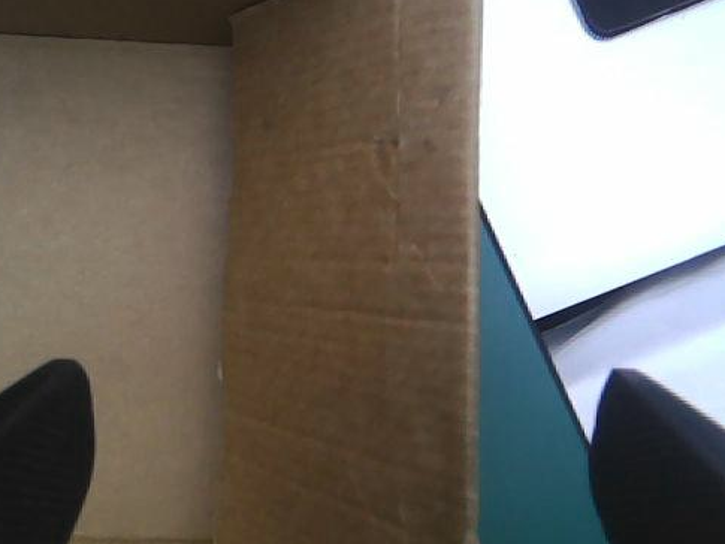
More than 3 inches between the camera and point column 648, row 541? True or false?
true
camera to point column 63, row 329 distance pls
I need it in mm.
Roughly 246 millimetres from the viewpoint.
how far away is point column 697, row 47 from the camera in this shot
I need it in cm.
Estimated at 28.0 centimetres.
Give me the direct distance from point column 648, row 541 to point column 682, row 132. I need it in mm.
Around 209 millimetres.
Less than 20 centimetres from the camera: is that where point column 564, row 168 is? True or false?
false
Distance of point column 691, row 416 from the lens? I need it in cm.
I'd estimate 10.5 centimetres.
